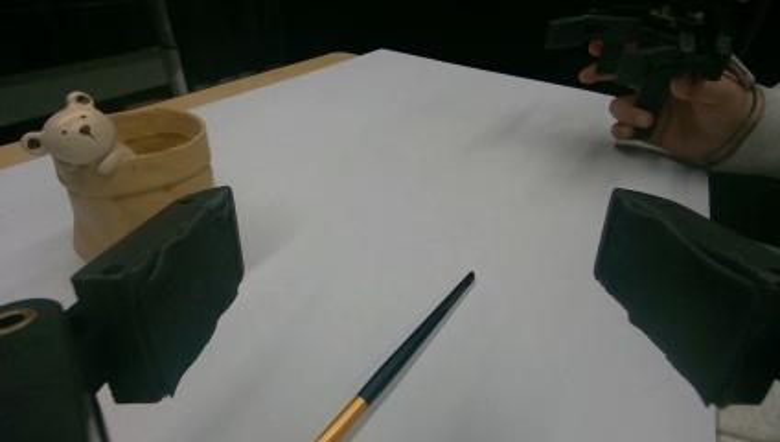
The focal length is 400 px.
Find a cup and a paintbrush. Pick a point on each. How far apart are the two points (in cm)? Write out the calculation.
Cup: at (138, 185), depth ≈ 20.3 cm
Paintbrush: at (405, 356), depth ≈ 20.0 cm
Gap across the image ≈ 16.1 cm
Depth gap = 20.3 − 20.0 = 0.3 cm
Total distance = √(gap across the image² + depth gap²) = √(16.1² + 0.3²) = 16.1 cm
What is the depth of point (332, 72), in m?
0.583
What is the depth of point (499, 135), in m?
0.433
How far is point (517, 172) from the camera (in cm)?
37.0
